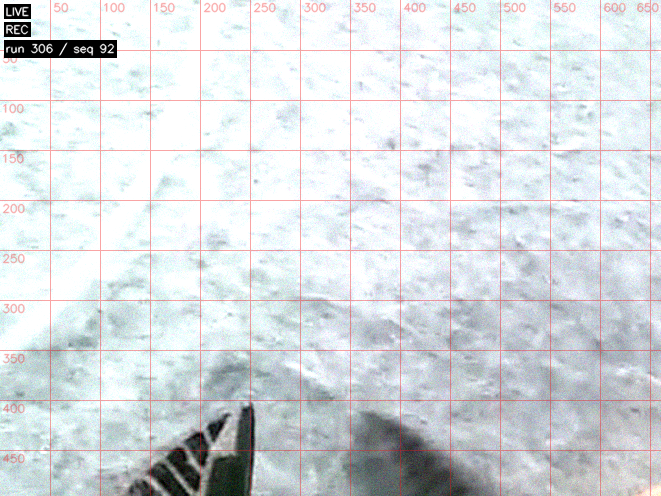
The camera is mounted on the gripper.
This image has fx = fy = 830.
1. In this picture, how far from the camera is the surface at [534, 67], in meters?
around 0.345 meters
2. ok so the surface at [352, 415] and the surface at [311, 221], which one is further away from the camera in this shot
the surface at [311, 221]
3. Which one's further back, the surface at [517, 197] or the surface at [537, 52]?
the surface at [537, 52]
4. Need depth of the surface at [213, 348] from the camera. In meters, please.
around 0.241 meters
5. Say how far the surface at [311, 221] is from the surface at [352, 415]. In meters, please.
around 0.070 meters
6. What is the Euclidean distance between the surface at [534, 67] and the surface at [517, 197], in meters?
around 0.074 meters
